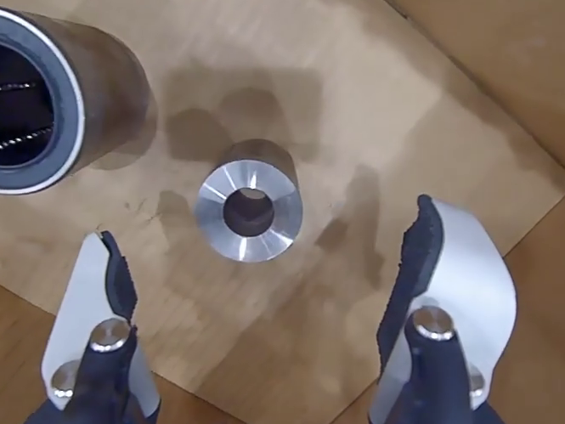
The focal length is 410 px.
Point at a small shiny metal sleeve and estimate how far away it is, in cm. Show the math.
Pixel: (250, 201)
Endpoints: (196, 215), (299, 190)
Span in the image = √((299 − 196)² + (215 − 190)²) = 106 px
True span ≈ 3.7 cm
Distance = focal length × true span ÷ span in the image = 410 × 3.7 ÷ 106 = 14.3 cm
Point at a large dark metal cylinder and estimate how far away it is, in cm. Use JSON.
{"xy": [4, 101], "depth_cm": 13.3}
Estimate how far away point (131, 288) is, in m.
0.111
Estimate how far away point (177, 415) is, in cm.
21.3
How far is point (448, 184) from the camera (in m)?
0.189
